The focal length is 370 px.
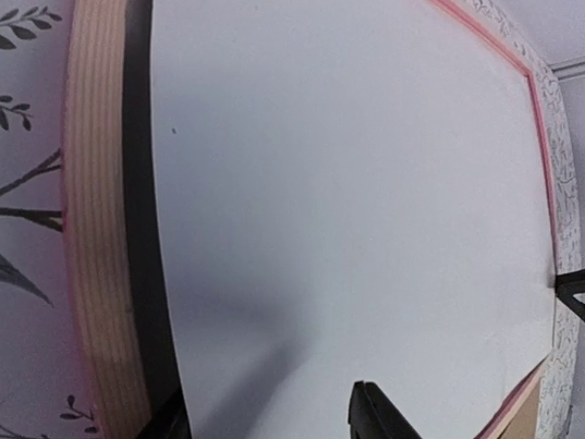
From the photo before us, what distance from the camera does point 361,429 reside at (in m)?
0.083

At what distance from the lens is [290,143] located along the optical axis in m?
0.130

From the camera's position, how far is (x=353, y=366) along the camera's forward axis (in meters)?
0.144

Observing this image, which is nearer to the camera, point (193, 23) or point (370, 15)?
point (193, 23)

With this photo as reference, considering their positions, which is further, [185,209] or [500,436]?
[500,436]

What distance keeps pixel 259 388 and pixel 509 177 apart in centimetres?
25.1

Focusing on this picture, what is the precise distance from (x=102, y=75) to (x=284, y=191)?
0.070 m

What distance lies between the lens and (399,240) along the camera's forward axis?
0.165 metres

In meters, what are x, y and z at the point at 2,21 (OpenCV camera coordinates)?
(-0.084, -0.058, 0.074)

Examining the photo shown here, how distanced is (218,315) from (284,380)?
3.6 cm

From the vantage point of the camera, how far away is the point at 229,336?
0.362ft

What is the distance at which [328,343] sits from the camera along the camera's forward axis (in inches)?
5.33

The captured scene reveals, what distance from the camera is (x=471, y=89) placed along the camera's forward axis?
22.8cm

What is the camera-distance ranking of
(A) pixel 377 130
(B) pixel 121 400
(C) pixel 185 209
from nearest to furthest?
(B) pixel 121 400 → (C) pixel 185 209 → (A) pixel 377 130

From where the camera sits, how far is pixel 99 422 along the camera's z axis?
81 mm

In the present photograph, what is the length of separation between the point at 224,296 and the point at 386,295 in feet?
0.256

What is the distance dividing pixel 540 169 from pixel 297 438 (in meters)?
0.354

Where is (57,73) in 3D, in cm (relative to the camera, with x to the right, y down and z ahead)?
(-6.7, -4.2, 8.6)

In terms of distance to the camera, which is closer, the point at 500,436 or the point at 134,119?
the point at 134,119

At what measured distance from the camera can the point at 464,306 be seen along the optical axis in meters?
0.204

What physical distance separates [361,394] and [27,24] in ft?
0.457

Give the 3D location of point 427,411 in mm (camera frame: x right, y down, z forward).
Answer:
(76, 106, 179)

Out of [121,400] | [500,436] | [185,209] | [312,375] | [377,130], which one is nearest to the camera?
[121,400]
